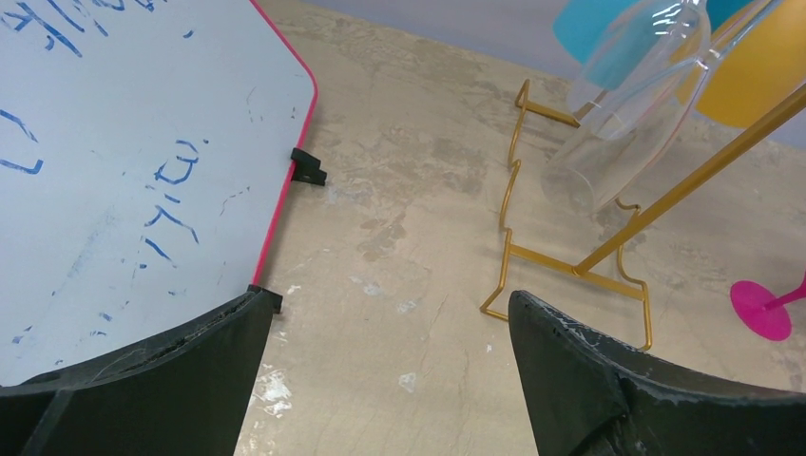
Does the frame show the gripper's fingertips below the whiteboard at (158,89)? yes
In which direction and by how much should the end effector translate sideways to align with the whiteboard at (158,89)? left 175 mm
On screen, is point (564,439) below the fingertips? yes
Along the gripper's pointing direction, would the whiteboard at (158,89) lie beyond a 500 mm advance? no
